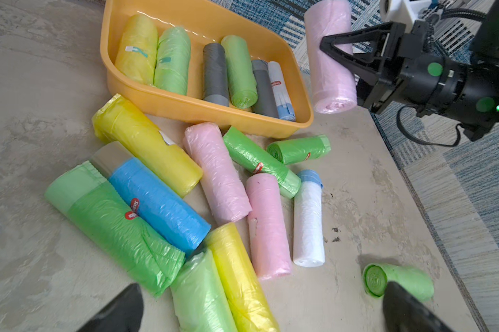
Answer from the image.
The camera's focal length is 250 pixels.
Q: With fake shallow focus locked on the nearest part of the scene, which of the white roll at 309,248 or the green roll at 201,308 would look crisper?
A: the green roll
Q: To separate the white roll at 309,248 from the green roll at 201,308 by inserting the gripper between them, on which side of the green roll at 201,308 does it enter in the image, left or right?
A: right
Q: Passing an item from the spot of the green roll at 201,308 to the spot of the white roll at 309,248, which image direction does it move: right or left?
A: right
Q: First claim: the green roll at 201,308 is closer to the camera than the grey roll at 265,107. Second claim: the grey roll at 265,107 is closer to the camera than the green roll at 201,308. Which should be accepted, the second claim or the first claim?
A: the first claim
